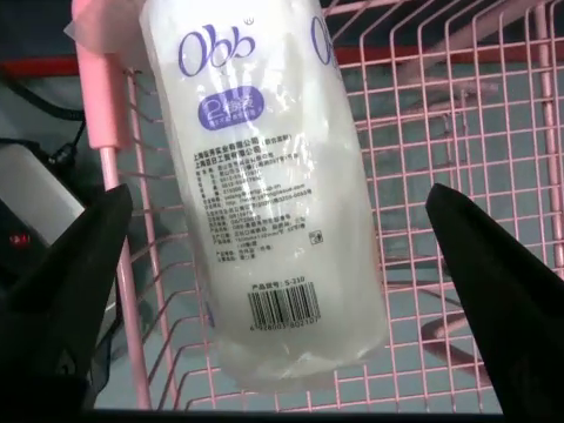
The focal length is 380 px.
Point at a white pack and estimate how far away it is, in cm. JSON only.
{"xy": [266, 150], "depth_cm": 15.2}
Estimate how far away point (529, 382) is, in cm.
7.9
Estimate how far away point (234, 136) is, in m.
0.153
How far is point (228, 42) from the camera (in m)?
0.149
